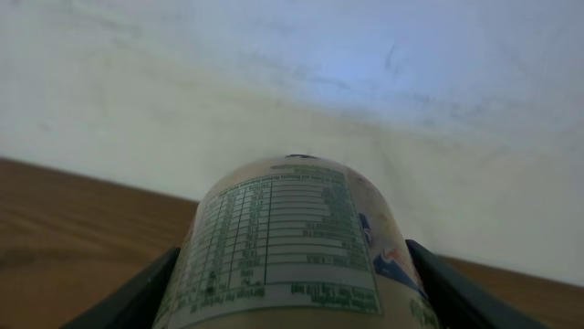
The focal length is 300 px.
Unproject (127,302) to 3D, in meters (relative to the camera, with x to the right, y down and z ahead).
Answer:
(-0.035, 0.030, 0.063)

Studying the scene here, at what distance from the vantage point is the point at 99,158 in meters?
0.245

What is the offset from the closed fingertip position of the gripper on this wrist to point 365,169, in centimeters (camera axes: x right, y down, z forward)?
(5.7, -3.0, 12.5)

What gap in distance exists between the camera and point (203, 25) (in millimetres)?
171

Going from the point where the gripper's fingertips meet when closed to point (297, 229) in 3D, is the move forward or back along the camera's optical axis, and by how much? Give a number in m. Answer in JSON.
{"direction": "back", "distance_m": 0.029}

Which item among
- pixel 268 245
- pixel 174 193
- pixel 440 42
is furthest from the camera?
pixel 174 193

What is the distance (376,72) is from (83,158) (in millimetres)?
241

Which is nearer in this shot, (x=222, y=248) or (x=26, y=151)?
(x=222, y=248)

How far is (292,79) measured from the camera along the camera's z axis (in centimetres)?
18.4

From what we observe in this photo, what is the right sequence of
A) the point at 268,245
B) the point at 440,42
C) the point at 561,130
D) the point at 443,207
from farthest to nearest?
the point at 443,207 → the point at 561,130 → the point at 440,42 → the point at 268,245

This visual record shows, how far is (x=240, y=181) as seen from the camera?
8.3 cm

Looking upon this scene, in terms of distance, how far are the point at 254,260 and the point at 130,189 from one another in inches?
9.52

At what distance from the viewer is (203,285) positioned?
0.202ft

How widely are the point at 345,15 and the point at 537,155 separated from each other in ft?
0.523

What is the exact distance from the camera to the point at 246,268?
0.061m

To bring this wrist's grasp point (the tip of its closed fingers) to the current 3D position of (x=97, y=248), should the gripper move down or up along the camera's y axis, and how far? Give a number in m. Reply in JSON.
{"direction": "down", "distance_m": 0.028}

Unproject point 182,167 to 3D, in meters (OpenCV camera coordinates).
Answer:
(-0.087, 0.004, 0.240)

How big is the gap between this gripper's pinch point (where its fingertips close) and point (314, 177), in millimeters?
35

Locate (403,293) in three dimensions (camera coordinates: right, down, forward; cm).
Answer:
(2.4, 2.8, 6.3)

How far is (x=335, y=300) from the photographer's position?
5.5cm

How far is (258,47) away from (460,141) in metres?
0.145

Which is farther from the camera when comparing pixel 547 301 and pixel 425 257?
pixel 547 301

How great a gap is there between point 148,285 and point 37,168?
0.885 feet

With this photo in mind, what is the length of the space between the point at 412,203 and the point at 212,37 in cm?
18.8

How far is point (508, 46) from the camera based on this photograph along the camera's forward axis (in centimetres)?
15.9

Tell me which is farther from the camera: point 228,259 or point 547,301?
point 547,301

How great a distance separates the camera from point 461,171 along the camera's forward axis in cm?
21.1
